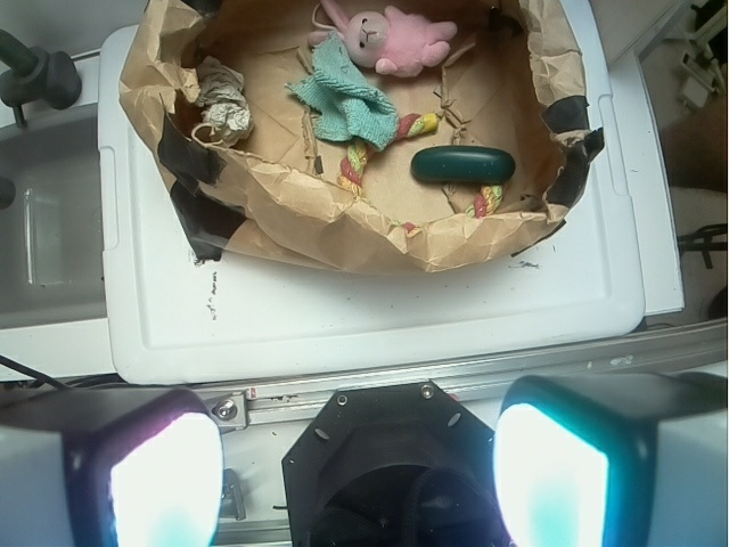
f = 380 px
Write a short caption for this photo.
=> Paper bag holding assorted small items
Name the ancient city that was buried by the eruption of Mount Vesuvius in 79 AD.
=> Pompeii was buried by the eruption of Mount Vesuvius in 79 AD.
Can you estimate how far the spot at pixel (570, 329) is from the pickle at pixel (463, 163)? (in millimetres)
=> 159 mm
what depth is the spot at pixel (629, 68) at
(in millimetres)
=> 302 mm
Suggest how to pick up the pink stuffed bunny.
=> Grip its soft body gently
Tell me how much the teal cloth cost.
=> I can't tell the cloth's price from a photo.
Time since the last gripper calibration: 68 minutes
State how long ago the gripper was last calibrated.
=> The gripper was last calibrated 68 minutes ago.
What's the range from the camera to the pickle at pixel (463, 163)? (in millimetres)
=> 275 mm
